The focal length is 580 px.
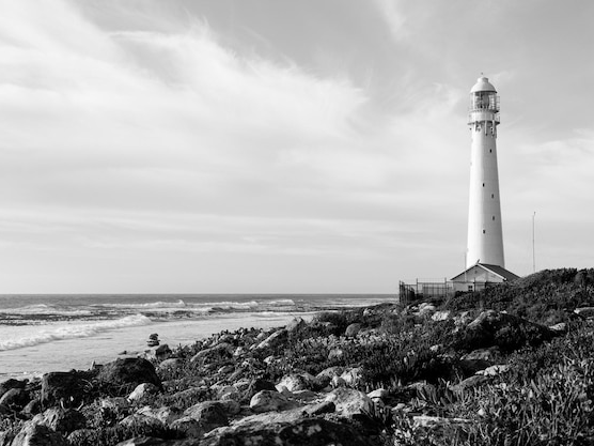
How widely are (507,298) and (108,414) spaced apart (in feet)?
67.1

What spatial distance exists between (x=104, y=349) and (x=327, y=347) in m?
15.3

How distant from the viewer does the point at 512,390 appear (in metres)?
4.76

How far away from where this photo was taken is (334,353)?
13524mm

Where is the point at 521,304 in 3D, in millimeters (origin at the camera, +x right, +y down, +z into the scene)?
(8545, 3091, 22161)

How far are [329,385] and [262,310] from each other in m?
62.2

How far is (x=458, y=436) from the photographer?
436 centimetres

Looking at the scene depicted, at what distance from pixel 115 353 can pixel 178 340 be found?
5.67 metres

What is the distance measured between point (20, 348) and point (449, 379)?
24.8m

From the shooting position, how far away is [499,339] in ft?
41.6

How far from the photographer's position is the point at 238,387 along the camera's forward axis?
9282 mm

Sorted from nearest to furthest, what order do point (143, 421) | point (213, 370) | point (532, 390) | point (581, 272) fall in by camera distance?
point (532, 390) < point (143, 421) < point (213, 370) < point (581, 272)

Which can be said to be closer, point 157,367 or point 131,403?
point 131,403

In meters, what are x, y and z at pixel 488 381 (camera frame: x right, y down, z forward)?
(2.36, 1.95, 7.17)

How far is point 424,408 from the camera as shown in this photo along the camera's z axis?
6.88 m

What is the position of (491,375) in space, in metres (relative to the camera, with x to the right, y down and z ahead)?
(2.74, 2.15, 8.20)

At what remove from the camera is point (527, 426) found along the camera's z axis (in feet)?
13.7

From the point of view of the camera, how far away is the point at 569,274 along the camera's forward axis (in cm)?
2550

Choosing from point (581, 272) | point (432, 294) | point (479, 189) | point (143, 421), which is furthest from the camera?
point (479, 189)

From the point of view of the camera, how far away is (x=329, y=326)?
21491mm

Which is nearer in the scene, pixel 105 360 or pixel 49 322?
pixel 105 360

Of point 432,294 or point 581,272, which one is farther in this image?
point 432,294

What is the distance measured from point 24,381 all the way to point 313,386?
9851mm
